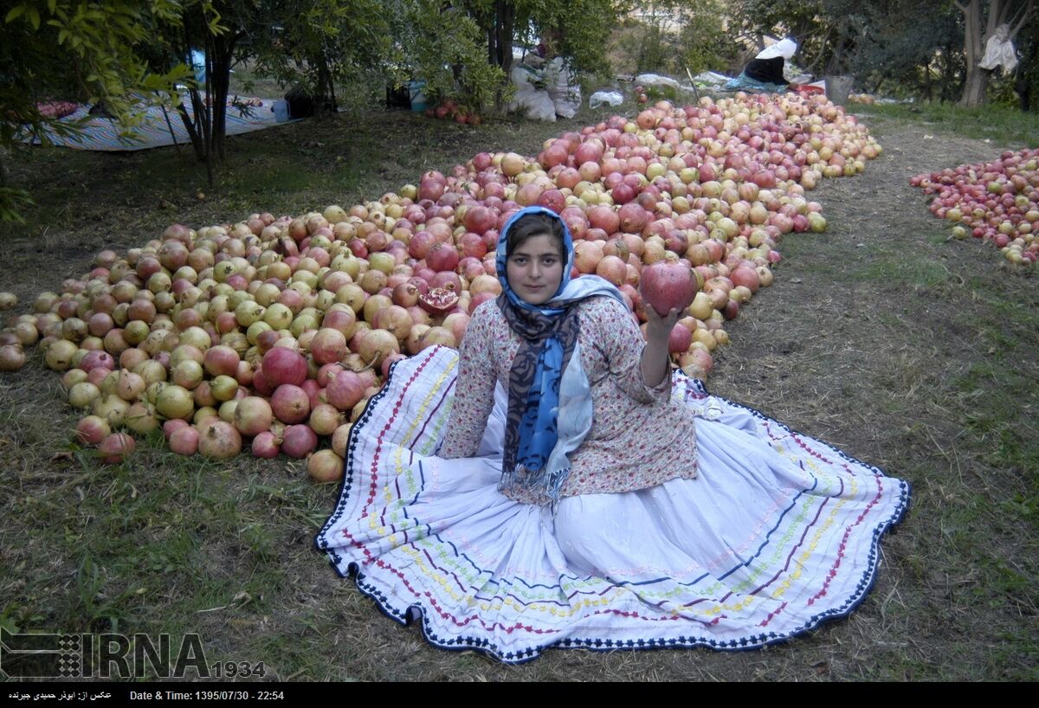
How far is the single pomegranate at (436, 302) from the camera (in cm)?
391.8
